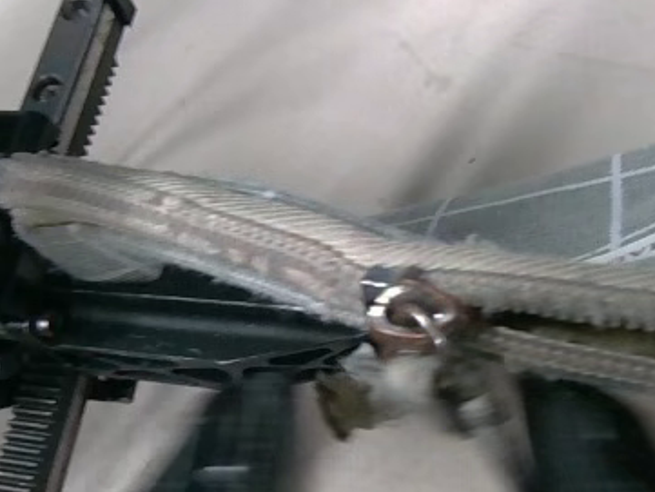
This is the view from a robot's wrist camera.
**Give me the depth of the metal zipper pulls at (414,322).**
8.1 centimeters.

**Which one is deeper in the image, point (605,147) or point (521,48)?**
Point (521,48).

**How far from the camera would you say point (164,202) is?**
9.6 centimeters.

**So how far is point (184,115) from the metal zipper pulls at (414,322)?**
22.8 centimeters.

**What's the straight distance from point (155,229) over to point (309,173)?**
14.3 centimeters.

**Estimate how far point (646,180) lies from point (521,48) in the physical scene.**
7.0 centimeters.

